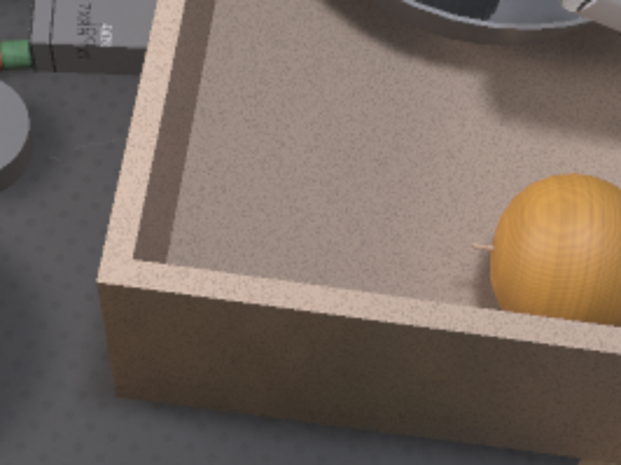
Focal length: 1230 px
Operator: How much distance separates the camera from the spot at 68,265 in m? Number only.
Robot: 0.604
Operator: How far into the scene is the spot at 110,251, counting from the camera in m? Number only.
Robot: 0.475
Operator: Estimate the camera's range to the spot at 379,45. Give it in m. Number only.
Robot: 0.679
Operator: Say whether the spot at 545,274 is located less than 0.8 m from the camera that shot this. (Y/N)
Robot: Y.
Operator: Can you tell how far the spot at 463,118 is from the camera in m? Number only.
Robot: 0.661
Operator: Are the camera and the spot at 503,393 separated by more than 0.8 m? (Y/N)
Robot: N.
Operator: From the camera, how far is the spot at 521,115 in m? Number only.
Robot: 0.665
